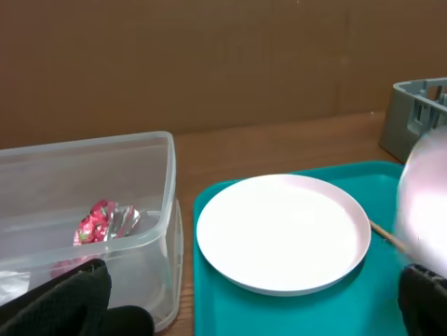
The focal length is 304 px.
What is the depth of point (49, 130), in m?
0.56
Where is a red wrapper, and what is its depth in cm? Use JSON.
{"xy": [98, 222], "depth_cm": 33.0}
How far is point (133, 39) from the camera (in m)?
0.51
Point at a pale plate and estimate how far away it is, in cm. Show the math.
Position in the image: (282, 232)
Edge pixels: (196, 235), (371, 235)
Size in the image = 371 - 196 = 175 px
True size ≈ 18.0 cm
Distance from the camera = focal length * true size / size in the image = 304 * 18.0 / 175 = 31.3 cm
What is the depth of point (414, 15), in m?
0.58
